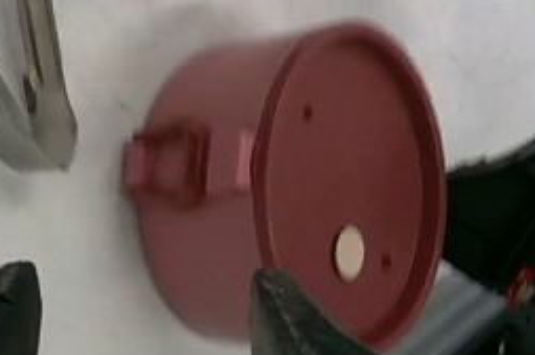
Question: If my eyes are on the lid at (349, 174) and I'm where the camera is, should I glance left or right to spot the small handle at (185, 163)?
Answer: Left

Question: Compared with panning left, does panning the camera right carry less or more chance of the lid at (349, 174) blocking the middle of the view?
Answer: More

